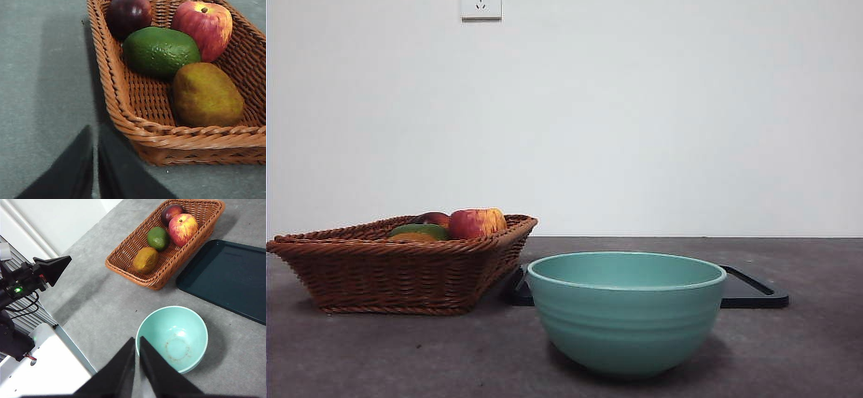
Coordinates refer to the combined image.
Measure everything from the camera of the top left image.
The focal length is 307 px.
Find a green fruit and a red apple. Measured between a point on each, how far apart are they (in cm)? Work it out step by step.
Green fruit: pixel (160, 51), depth ≈ 32.4 cm
Red apple: pixel (202, 25), depth ≈ 34.9 cm
Gap across the image ≈ 6.0 cm
Depth gap = 34.9 - 32.4 = 2.5 cm
Distance = sqrt(gap across the image^2 + depth gap^2) = sqrt(6.0^2 + 2.5^2) = 6.5 cm
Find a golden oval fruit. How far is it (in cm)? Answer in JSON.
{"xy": [206, 95], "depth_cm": 27.0}
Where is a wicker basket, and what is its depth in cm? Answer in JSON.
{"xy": [193, 135], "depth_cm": 22.3}
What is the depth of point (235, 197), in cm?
24.3
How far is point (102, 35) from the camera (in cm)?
32.6
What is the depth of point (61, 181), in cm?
8.1
